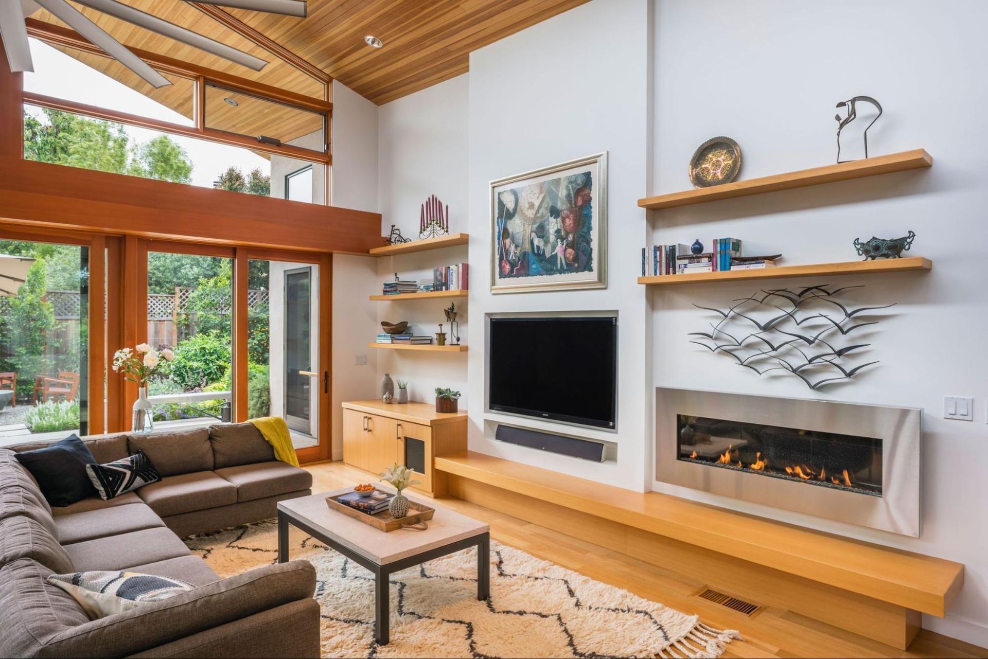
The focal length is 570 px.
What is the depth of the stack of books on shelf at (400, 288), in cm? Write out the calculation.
Endpoints: (382, 289), (418, 286)
True size: about 36.4 cm
Apparent size = sqrt((418 - 382)^2 + (289 - 286)^2) = 36 px
Depth = focal length * true size / apparent size = 570 * 36.4 / 36 = 576.3 cm
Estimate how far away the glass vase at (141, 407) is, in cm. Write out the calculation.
Endpoints: (142, 386), (142, 433)
True size: about 34.6 cm
Apparent size = 433 - 386 = 47 px
Depth = focal length * true size / apparent size = 570 * 34.6 / 47 = 419.6 cm
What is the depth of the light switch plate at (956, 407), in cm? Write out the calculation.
Endpoints: (943, 408), (972, 408)
True size: about 13.4 cm
Apparent size = 972 - 943 = 29 px
Depth = focal length * true size / apparent size = 570 * 13.4 / 29 = 263.4 cm
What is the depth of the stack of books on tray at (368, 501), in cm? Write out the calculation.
Endpoints: (338, 495), (387, 510)
True size: about 28.6 cm
Apparent size = sqrt((387 - 338)^2 + (510 - 495)^2) = 51 px
Depth = focal length * true size / apparent size = 570 * 28.6 / 51 = 319.6 cm
